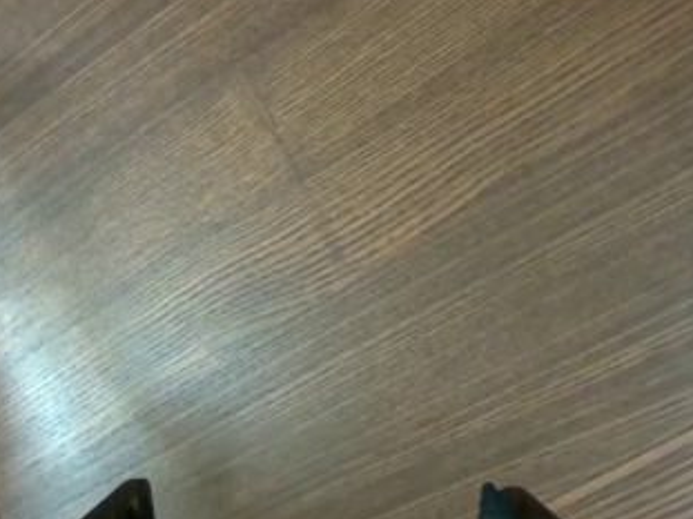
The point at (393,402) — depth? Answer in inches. approx. 12.0in
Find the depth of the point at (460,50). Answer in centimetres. approx. 29.2cm
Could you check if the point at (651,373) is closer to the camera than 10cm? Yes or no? no
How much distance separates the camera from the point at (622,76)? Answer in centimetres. approx. 27.9cm
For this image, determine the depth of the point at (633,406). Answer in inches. approx. 11.1in
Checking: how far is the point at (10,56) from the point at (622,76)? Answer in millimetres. approx. 274mm
